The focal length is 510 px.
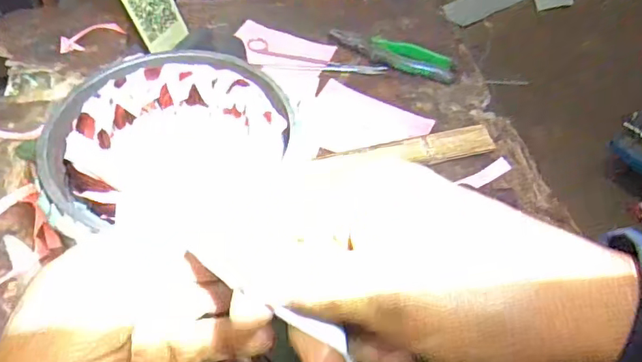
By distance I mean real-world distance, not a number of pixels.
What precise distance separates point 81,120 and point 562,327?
311 millimetres

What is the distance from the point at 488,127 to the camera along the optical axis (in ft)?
2.264

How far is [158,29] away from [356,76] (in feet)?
0.911

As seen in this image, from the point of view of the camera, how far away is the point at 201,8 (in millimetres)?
834

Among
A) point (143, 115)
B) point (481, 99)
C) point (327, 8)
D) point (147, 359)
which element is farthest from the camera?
point (327, 8)

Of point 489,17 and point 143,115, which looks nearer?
point 143,115

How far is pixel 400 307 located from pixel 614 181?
1.595 meters

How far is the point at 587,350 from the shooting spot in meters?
0.162

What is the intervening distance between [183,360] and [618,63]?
5.570 ft

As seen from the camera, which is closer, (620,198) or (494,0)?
(620,198)

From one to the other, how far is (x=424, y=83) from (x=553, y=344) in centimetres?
61.0

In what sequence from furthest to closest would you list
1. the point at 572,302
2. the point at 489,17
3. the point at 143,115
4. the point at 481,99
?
1. the point at 489,17
2. the point at 481,99
3. the point at 143,115
4. the point at 572,302

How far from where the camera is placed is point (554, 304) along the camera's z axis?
16.1cm

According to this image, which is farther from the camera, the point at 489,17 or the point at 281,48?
the point at 489,17

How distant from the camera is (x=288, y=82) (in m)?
0.725

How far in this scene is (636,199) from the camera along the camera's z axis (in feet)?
4.680

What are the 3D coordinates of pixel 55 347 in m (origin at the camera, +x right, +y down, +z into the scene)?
(-0.097, 0.061, 0.187)

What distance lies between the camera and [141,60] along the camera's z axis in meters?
0.378

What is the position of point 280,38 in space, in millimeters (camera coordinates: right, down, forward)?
(-62, -218, 782)

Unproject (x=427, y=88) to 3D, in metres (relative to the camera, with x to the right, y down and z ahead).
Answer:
(0.152, -0.133, 0.734)

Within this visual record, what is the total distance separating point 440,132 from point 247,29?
13.43 inches

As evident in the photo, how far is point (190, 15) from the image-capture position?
808 mm

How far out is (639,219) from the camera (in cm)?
138.2
